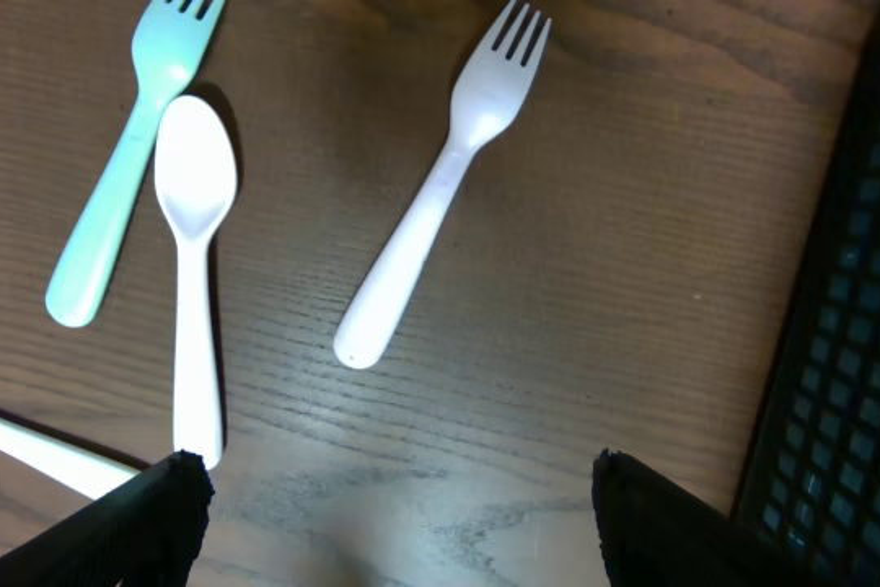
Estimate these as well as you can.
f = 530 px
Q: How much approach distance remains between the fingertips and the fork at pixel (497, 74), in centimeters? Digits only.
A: 14.1
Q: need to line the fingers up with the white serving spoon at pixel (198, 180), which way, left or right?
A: left
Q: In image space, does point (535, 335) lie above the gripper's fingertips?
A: yes
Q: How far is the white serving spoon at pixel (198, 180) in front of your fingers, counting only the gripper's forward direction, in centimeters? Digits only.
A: 13.5
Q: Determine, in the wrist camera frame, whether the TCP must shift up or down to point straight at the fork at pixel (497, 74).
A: up
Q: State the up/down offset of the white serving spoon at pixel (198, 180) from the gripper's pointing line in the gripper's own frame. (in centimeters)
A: up 2.1
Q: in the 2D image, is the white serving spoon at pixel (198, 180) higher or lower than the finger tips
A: higher
